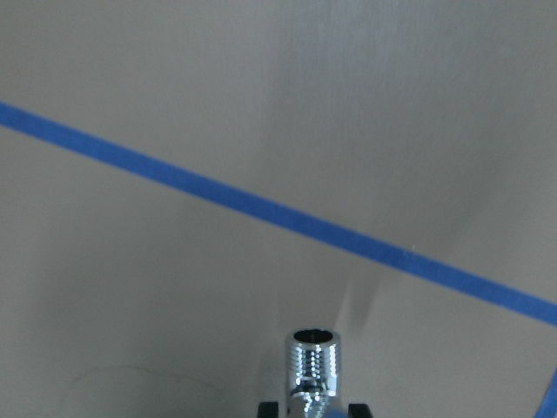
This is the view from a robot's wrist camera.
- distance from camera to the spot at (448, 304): 8 inches
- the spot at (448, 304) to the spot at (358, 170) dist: 3 inches
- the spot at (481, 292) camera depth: 7 inches
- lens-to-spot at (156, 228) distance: 7 inches
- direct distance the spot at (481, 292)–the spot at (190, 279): 5 inches
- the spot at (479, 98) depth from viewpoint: 7 inches
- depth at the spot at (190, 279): 8 inches
